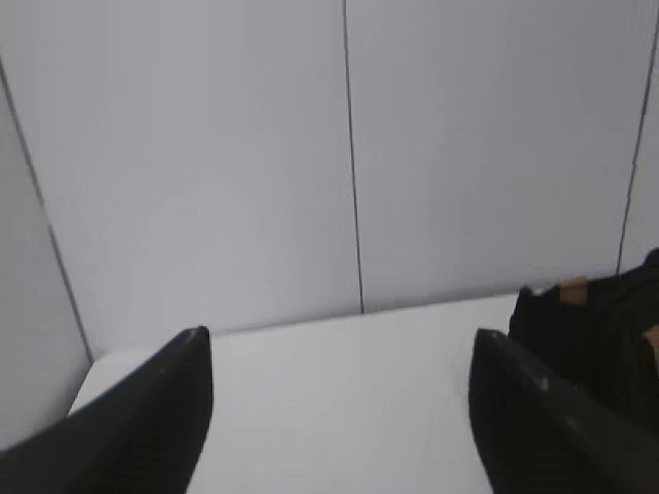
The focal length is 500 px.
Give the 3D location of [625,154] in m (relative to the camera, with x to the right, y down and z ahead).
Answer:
(0.411, -0.105, 0.710)

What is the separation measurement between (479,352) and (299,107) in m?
0.533

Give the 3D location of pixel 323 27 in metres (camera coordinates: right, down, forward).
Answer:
(-0.007, -0.230, 0.576)

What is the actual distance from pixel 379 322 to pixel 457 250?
0.158 m

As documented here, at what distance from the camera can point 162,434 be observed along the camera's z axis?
0.091m

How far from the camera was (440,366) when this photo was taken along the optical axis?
615 mm

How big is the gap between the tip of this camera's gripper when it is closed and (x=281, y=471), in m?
0.429

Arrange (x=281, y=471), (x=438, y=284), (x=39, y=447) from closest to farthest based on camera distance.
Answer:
(x=39, y=447) < (x=281, y=471) < (x=438, y=284)

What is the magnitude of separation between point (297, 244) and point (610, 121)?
1.485 feet

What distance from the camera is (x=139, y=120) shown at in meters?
0.589

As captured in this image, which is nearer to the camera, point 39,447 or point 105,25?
point 39,447

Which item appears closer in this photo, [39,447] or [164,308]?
[39,447]

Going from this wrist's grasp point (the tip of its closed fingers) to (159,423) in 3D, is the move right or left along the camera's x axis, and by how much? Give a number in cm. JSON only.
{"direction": "left", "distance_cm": 3.2}

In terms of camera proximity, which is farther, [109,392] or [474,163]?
[474,163]

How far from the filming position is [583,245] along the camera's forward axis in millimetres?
766

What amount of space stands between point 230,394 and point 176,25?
42.3 centimetres

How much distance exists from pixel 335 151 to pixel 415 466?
1.207ft

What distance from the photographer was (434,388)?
58.3 centimetres

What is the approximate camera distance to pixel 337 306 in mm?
743

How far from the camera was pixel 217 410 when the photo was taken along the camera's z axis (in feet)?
1.907

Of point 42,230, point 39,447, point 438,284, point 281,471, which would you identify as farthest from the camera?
point 438,284

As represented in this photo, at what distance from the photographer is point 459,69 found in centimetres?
63.1

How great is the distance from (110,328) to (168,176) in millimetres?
239

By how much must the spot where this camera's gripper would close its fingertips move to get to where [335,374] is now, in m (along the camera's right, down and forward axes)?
(0.004, 0.144, 0.499)

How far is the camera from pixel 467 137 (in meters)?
0.672

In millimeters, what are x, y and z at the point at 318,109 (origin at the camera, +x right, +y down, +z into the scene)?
(-13, -146, 615)

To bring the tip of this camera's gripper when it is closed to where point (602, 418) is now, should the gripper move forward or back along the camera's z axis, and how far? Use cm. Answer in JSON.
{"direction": "back", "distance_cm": 3.9}
